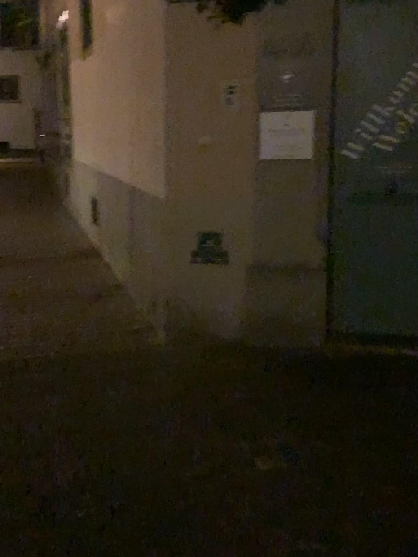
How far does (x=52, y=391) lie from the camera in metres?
3.78

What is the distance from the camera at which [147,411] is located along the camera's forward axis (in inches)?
139

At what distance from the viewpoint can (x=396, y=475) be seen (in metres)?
2.91

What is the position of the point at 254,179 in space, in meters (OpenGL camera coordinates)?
(0.27, 0.59, -4.31)

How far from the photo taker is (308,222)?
167 inches

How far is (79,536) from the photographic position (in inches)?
98.9

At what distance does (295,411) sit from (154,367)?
3.11ft

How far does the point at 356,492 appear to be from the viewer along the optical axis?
279 cm

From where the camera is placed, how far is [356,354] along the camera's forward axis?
4.22 m

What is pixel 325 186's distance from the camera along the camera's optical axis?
13.8 ft

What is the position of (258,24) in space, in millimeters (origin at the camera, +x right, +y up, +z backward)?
(287, 1472, -4129)

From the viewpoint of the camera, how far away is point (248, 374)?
3.96 m

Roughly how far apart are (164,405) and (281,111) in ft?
5.91

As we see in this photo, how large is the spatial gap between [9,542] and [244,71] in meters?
2.99

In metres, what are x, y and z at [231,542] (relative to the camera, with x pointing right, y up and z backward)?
(0.07, -0.89, -2.48)
